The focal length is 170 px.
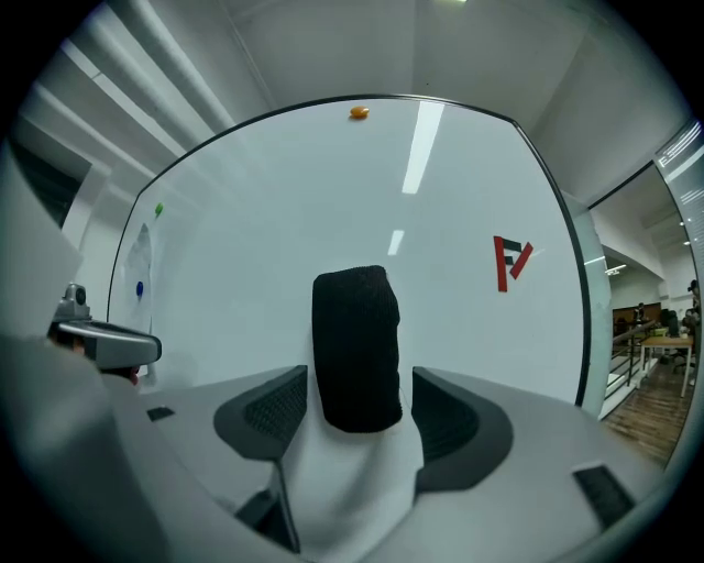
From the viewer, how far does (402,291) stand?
137 mm

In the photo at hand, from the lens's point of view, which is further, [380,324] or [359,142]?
[359,142]

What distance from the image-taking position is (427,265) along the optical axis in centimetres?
13.9

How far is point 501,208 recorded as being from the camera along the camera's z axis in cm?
14.1

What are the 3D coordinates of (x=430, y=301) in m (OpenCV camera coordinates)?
(0.064, 0.015, 0.132)

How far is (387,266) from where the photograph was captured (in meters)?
0.142

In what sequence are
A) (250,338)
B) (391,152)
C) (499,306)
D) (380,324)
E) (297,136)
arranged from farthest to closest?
(297,136) > (391,152) > (250,338) > (499,306) > (380,324)

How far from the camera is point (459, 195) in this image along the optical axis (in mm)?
149

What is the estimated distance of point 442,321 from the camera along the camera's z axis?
128 millimetres

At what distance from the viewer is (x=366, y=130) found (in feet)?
0.603

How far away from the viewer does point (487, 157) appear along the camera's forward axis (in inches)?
6.14

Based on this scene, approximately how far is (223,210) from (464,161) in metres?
0.325

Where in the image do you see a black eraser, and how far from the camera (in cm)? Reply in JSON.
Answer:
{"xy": [355, 346], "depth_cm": 9.0}

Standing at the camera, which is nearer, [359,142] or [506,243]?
[506,243]

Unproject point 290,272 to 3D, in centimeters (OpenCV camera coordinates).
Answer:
(-6.0, -1.2, 15.2)

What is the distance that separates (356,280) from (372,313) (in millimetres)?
22

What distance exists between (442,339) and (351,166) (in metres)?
0.204

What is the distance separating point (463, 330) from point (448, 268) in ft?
0.181
